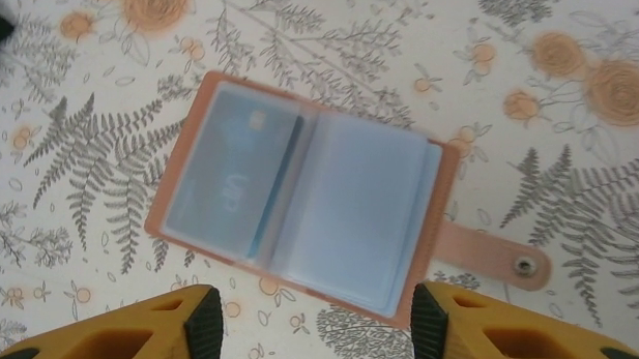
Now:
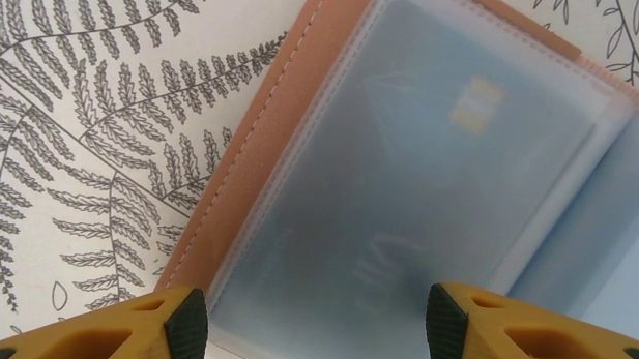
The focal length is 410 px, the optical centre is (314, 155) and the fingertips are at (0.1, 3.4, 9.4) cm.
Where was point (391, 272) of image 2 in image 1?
[237, 190]
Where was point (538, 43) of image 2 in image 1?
[278, 96]
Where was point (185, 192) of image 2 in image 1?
[157, 181]
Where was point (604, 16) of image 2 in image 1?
[306, 84]
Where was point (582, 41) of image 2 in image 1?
[300, 94]
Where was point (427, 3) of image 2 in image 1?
[232, 90]
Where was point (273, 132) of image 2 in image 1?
[186, 149]
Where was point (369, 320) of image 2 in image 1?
[232, 214]
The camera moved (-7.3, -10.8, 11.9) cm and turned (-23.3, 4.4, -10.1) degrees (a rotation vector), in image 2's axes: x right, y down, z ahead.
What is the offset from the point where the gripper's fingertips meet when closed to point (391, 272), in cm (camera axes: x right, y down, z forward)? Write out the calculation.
Same point in image 1: (237, 190)
Lens distortion: small
Corrected for the turn = (237, 190) rotated by (23.3, -4.4, 10.1) degrees = (208, 0)
Disparity in y = 0 − 272 = -272 px
Pixels from centre = 0 − 155 = -155 px
Depth = (focal length × move down − pixels from centre × move ahead) ÷ disparity = (410 × (-10.8) − (-155) × 11.9) ÷ (-272) = (-4428 − (-1844.5)) ÷ (-272) = -2583.5 ÷ (-272) = 9.5 cm
Right of the camera = (x − centre x) × depth ÷ focal length = (391 − 314) × 9.5 ÷ 410 = 1.8 cm
Down from the camera = (y − centre y) × depth ÷ focal length = (272 − 155) × 9.5 ÷ 410 = 2.7 cm
From the fingertips = (right, down, depth) − fingertips = (1.8, 2.7, 9.5) − (0.1, 3.4, 9.4) = (1.7, -0.7, 0.1) cm
Is that point where the fingertips would close? yes
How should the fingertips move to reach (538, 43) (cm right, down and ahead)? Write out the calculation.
Same point in image 1: (278, 96)
Lens distortion: small
Corrected for the turn = (278, 96) rotated by (23.3, -4.4, 10.1) degrees = (267, -107)
Disparity in x = 267 − 538 = -271 px
Pixels from centre = 267 − 314 = -47 px
Depth = (focal length × move right − pixels from centre × move ahead) ÷ disparity = (410 × (-7.3) − (-47) × 11.9) ÷ (-271) = (-2993 − (-559.3)) ÷ (-271) = -2433.7 ÷ (-271) = 9.0 cm
Right of the camera = (x − centre x) × depth ÷ focal length = (538 − 314) × 9.0 ÷ 410 = 4.9 cm
Down from the camera = (y − centre y) × depth ÷ focal length = (43 − 155) × 9.0 ÷ 410 = -2.5 cm
From the fingertips = (right, down, depth) − fingertips = (4.9, -2.5, 9.0) − (0.1, 3.4, 9.4) = (4.8, -5.9, -0.4) cm
Is that point where the fingertips would close? no
